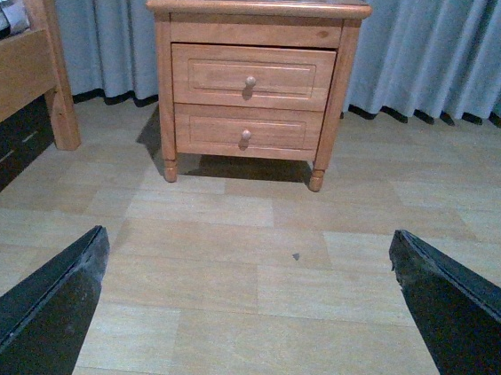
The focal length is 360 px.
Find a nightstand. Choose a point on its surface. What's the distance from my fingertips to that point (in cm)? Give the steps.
Where the fingertips would meet: pixel (247, 241), depth ≈ 10.2 cm
Nightstand: pixel (255, 62), depth ≈ 79.1 cm
Forward = object depth - fingertip depth = 79.1 - 10.2 = 68.9 cm
Right of the fingertips ≈ 7.8 cm
Down from the fingertips ≈ -25.6 cm
Distance = √(forward² + right² + down²) = √(68.9² + 7.8² + (-25.6)²) = 73.9 cm
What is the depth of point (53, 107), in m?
1.046
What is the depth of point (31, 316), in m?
0.067
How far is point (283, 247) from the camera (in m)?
0.804
